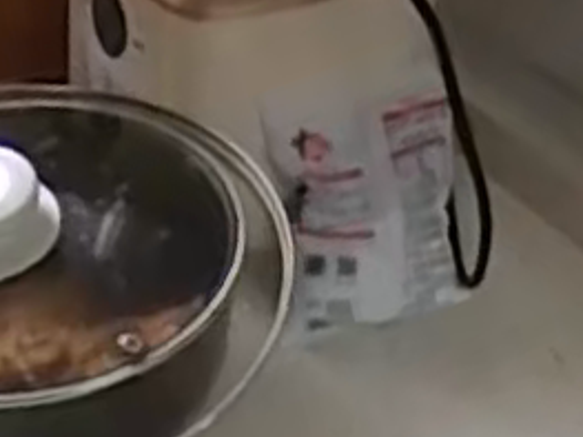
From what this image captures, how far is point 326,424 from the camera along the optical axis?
0.786m

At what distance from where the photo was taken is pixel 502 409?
31.55 inches

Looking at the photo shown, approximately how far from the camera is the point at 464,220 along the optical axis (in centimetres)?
84.6

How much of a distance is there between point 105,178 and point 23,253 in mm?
89

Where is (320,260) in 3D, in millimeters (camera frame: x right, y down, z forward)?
(17, 25, 825)

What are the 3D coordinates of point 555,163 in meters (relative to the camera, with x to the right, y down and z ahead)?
(0.168, -0.035, 0.928)

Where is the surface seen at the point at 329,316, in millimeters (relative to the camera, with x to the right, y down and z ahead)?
(22, 58, 837)

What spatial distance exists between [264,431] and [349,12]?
0.242m

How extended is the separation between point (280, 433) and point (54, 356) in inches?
5.24

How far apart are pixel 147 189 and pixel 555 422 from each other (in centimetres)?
26.5

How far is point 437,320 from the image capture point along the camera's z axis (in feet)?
2.800

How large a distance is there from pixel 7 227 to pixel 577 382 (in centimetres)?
35.2

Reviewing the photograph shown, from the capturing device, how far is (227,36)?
2.635 feet

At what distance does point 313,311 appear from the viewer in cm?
83.2

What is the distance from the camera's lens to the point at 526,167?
0.946m

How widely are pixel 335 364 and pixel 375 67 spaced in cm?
17.8

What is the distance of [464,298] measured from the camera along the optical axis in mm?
866

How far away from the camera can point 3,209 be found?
2.217ft
